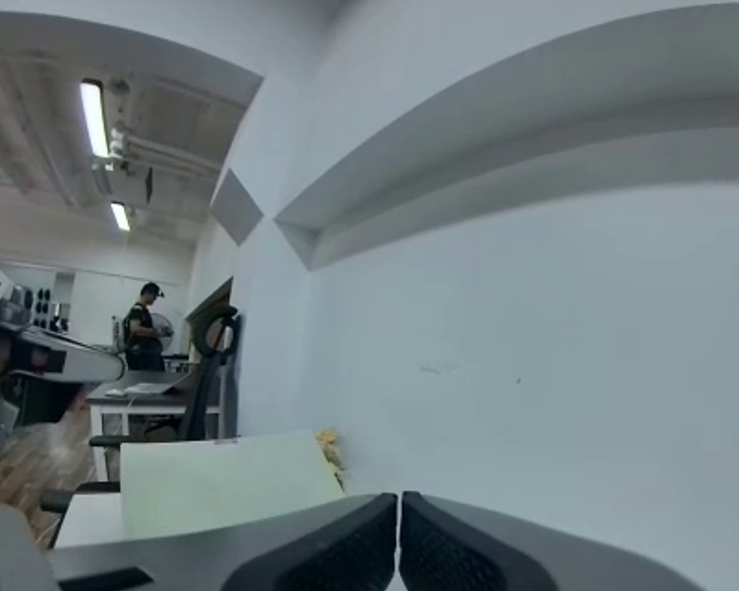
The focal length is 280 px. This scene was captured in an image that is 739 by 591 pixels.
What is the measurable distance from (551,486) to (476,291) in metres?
0.334

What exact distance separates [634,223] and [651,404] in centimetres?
24.5

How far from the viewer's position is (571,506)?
24.6cm

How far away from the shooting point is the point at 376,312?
0.667 metres

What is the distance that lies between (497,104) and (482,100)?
0.025 meters

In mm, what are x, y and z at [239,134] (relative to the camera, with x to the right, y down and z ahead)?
(-512, -644, 1046)

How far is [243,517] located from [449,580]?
363 mm

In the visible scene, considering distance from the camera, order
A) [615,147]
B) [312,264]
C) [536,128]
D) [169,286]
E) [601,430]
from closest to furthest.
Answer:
1. [601,430]
2. [615,147]
3. [536,128]
4. [312,264]
5. [169,286]

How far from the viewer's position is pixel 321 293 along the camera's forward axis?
2.967 ft

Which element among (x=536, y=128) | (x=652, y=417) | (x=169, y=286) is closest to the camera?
(x=652, y=417)

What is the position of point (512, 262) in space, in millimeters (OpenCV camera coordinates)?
(229, -61, 426)

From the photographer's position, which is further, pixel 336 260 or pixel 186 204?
pixel 186 204

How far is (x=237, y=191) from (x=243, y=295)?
0.362m

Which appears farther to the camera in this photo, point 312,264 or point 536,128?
point 312,264

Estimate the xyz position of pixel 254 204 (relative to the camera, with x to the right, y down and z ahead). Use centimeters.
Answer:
(-38.8, -31.4, 94.6)

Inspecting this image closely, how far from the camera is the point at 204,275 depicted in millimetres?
2811

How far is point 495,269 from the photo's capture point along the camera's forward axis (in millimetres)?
448

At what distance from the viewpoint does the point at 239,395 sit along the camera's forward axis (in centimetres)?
81.7

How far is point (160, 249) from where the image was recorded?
4912mm

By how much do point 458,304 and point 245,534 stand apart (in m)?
0.476

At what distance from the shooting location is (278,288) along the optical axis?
37.16 inches

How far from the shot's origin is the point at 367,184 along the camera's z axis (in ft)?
2.342
